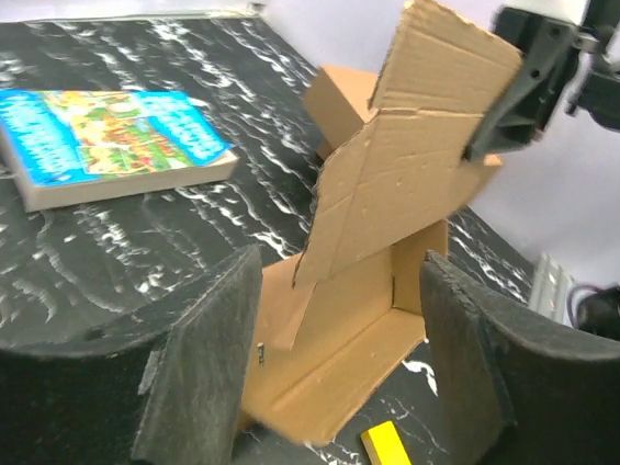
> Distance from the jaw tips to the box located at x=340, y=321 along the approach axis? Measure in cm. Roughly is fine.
The box located at x=340, y=321: 6 centimetres.
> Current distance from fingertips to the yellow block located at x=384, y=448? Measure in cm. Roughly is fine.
29 centimetres, roughly.
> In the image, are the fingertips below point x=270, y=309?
No.
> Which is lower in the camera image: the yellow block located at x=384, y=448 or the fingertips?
The yellow block located at x=384, y=448 is lower in the camera image.
